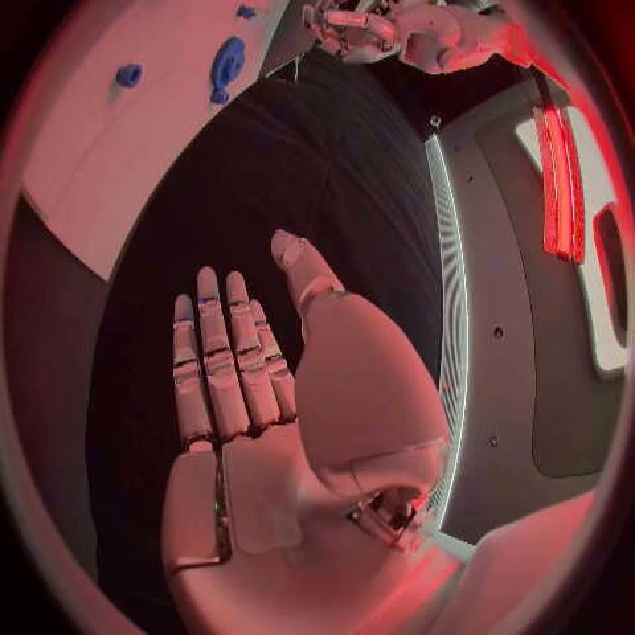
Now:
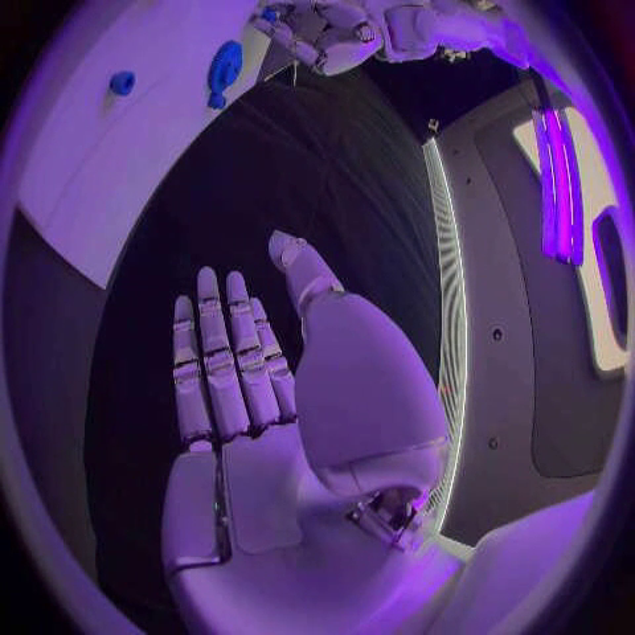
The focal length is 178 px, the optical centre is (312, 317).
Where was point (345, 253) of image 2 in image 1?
[347, 251]
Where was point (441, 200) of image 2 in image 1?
[442, 194]
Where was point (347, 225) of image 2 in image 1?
[348, 223]
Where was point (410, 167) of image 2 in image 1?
[412, 164]
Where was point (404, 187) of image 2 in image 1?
[405, 184]
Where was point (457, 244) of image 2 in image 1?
[458, 239]
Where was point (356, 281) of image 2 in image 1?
[357, 279]
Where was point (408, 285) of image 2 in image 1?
[409, 282]
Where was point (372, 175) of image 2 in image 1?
[373, 172]
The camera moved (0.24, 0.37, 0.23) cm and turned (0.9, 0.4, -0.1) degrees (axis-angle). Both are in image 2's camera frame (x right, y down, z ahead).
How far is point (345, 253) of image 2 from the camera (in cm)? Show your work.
Match in image 1: (347, 251)
Lens distortion: too large to triangulate
Depth by eye ≈ 79.7 cm
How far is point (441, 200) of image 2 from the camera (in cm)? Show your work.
Match in image 1: (442, 194)
Lens distortion: too large to triangulate
Depth by eye ≈ 159.7 cm
